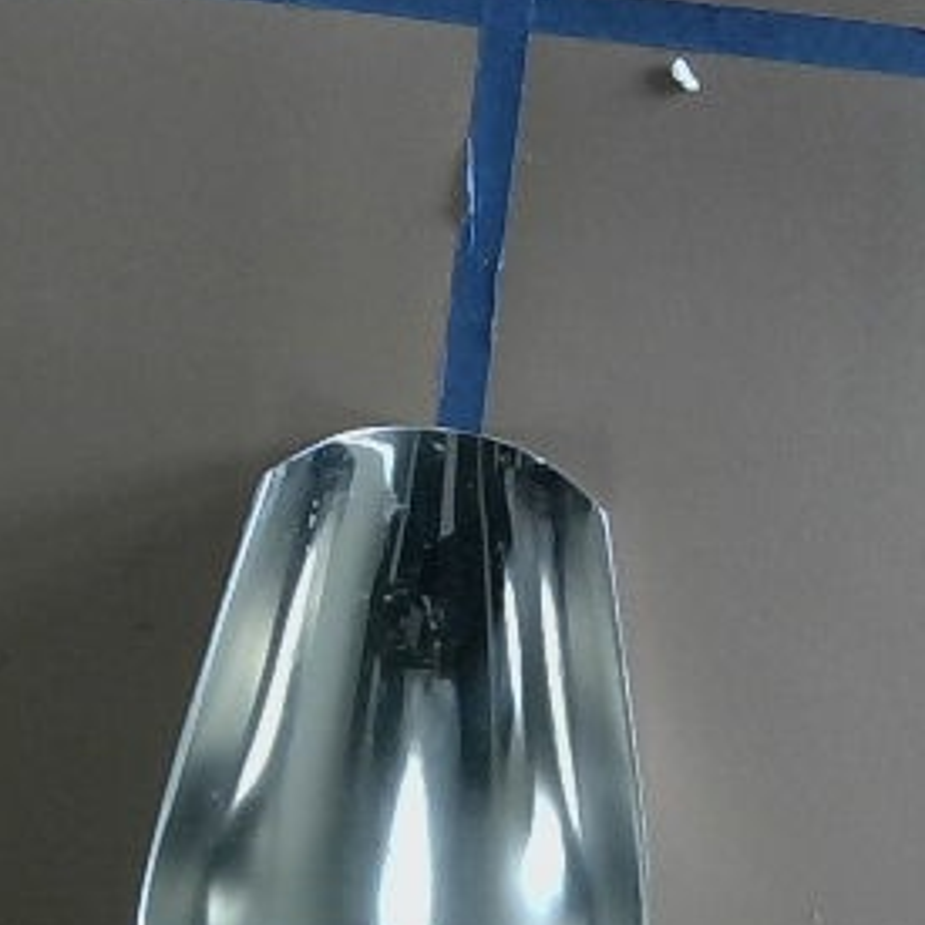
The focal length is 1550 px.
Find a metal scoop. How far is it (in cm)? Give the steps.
Location: (391, 815)
Opposite edges: (146, 886), (644, 886)
Apparent span = 644 - 146 = 498 px
Actual span: about 9.8 cm
Distance = focal length * actual span / apparent span = 1550 * 9.8 / 498 = 30.5 cm
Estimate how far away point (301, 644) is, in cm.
31.2
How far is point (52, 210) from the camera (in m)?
0.328
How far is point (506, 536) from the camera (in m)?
0.322
